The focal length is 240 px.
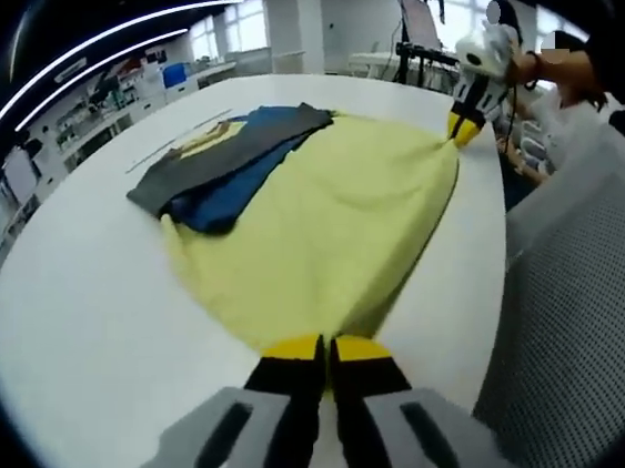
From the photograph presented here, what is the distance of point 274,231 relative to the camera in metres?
0.20

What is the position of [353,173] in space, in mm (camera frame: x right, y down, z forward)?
(44, -66, 245)

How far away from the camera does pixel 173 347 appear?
0.437 ft

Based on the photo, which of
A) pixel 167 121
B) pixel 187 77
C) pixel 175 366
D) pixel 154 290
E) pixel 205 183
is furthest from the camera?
pixel 187 77

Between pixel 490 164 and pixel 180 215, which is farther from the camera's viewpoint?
pixel 490 164

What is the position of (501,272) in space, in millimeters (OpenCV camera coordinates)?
(160, 32, 149)

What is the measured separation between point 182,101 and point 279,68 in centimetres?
354.5

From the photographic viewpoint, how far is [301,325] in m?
0.13

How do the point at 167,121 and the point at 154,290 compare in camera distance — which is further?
the point at 167,121

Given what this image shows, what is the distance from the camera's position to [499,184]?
228 mm

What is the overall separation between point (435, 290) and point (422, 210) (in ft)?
0.25

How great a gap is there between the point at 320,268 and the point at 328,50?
565.4 cm

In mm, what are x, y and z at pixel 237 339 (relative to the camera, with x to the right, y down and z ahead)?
(-51, 70, 138)

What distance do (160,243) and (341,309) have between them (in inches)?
7.55

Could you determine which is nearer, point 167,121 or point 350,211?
point 350,211

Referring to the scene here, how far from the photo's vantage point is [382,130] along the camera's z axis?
31.3 centimetres

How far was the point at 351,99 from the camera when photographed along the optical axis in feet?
1.53

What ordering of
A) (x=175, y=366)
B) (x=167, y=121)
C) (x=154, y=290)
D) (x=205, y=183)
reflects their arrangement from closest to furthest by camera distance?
(x=175, y=366) < (x=154, y=290) < (x=205, y=183) < (x=167, y=121)

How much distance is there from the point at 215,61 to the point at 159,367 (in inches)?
240.38

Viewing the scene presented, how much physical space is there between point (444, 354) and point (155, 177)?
0.40 meters

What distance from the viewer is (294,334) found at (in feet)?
0.43

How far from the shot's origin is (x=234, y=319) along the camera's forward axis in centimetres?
14.7

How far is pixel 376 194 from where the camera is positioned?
0.707ft
